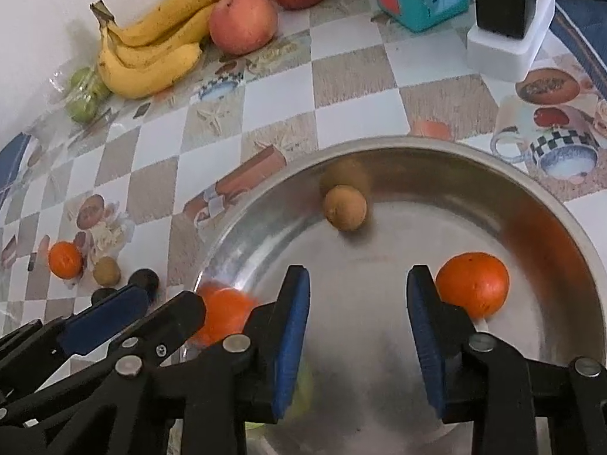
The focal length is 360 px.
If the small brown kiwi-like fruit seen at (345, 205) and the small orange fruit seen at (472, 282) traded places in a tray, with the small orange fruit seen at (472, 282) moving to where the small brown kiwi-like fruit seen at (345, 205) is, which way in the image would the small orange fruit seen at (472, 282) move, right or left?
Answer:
left
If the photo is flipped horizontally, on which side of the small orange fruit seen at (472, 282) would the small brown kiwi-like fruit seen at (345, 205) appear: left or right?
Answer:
right
